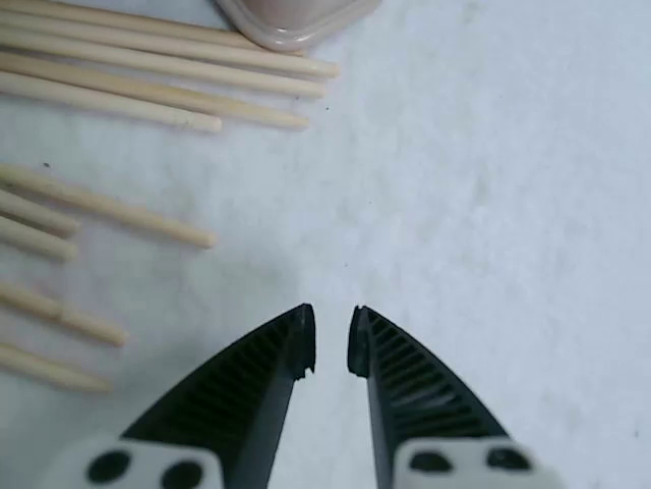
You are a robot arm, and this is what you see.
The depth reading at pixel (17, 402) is one hundred seventy-three millimetres.
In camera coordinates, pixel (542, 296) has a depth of two hundred fifty-two millimetres.
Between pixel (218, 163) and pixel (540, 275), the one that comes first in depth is pixel (218, 163).
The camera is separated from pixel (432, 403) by ninety-three millimetres.
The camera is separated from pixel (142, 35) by one hundred ninety-eight millimetres.
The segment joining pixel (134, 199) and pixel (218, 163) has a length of thirty-eight millimetres.
